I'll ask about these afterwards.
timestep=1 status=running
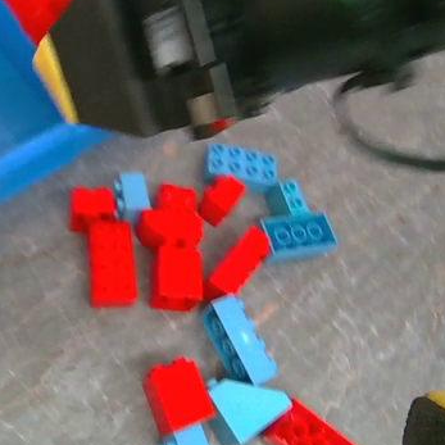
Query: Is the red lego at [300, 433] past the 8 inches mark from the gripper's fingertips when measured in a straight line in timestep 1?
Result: yep
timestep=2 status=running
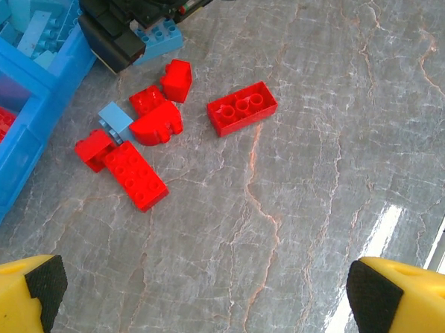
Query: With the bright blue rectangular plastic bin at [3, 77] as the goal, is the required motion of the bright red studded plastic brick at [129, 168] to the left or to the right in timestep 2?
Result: left
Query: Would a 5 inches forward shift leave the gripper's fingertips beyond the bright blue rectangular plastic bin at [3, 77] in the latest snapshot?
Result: nope
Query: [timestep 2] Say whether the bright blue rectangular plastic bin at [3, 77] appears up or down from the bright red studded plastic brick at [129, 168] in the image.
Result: up
